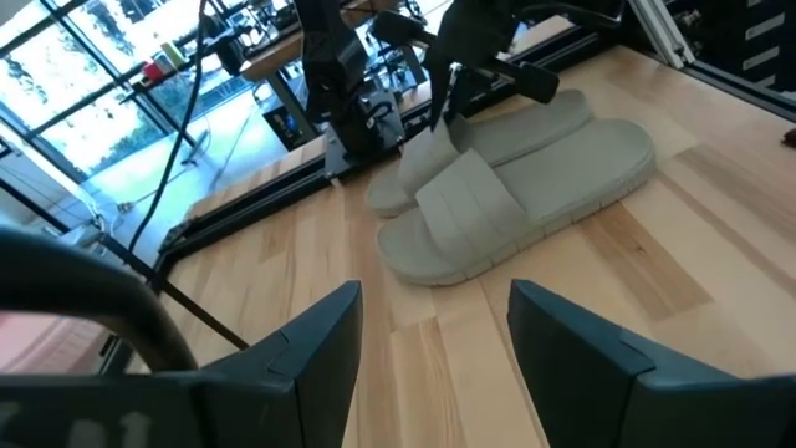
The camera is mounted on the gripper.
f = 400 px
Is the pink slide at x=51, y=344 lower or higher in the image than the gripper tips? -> lower
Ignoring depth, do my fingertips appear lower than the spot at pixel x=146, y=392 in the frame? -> no
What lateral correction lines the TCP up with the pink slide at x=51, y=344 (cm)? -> 20.1 centimetres left
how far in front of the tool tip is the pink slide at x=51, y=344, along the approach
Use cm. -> 8.5 centimetres
